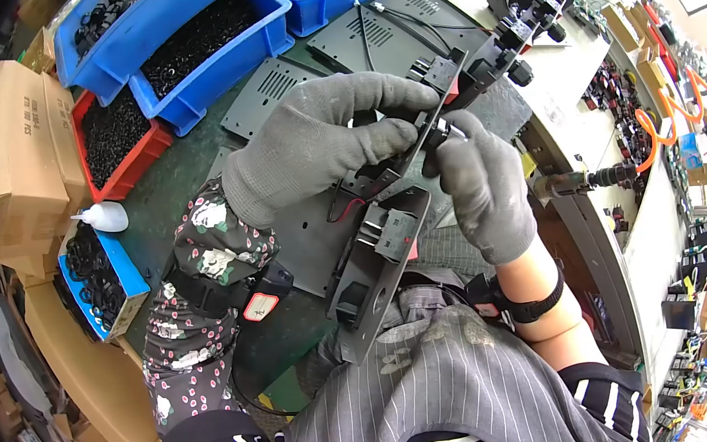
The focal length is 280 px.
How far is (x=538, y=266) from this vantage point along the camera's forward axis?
208 mm

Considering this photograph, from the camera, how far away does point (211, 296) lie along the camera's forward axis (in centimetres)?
18.6

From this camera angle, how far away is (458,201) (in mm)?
165

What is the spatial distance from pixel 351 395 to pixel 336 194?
0.200 metres

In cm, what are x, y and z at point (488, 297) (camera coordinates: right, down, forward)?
(14.8, 8.4, 27.3)

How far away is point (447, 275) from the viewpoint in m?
0.419

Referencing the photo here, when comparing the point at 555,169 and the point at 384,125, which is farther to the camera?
the point at 555,169

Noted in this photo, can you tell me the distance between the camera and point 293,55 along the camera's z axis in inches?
12.42

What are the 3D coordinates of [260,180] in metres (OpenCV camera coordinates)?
(-0.056, -0.024, 0.159)

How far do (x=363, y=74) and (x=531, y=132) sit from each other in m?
0.389

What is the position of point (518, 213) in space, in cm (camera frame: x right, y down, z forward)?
(12.3, -0.7, 18.3)

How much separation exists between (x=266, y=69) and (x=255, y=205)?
0.771ft

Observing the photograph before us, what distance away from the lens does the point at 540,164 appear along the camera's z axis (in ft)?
1.378

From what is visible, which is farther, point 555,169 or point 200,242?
point 555,169

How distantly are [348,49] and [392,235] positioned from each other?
0.281 meters

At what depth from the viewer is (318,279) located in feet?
1.004

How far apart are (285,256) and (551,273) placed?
0.937ft

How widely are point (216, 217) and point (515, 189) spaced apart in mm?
205

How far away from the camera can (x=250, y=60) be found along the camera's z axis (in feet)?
0.941

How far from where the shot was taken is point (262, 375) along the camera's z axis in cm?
30.0
